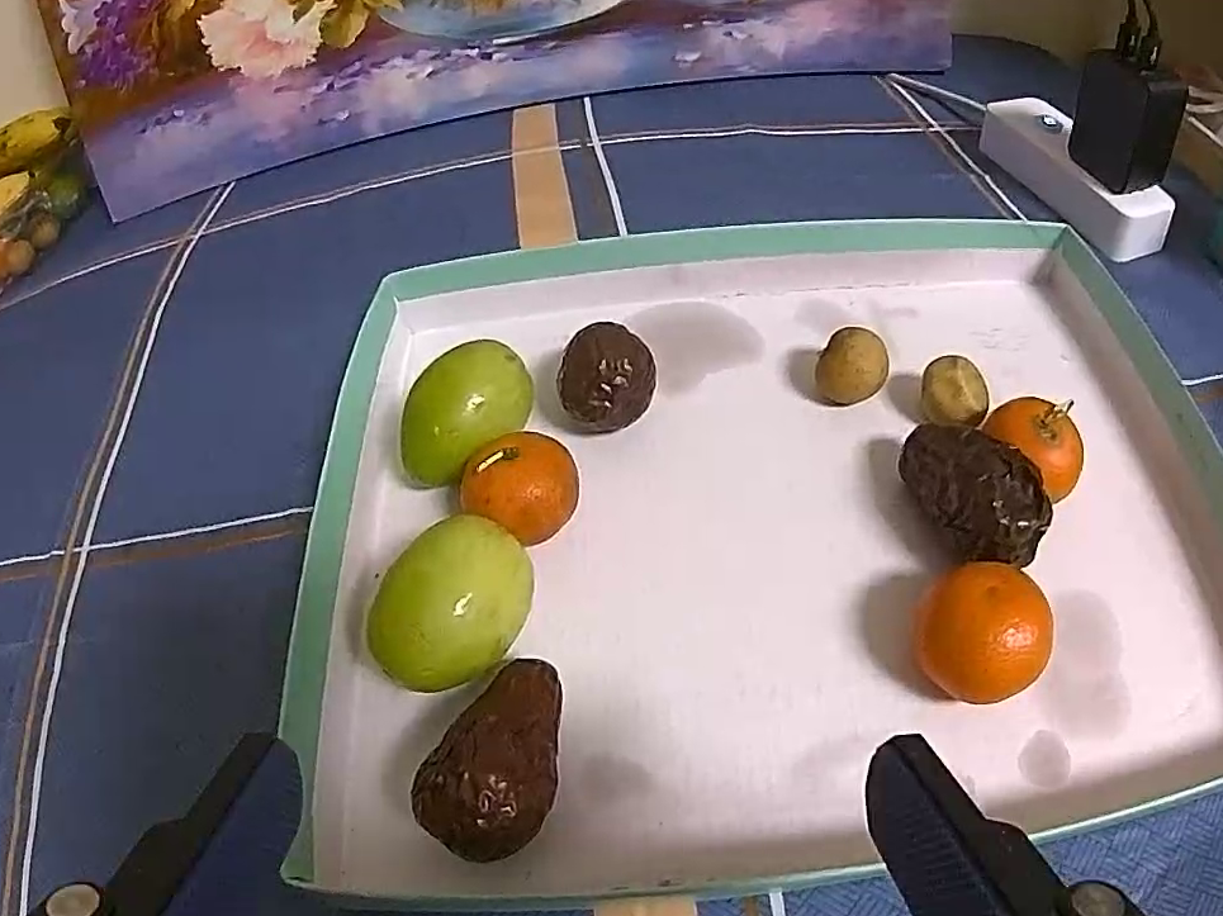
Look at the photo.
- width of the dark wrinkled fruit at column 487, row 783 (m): 0.031
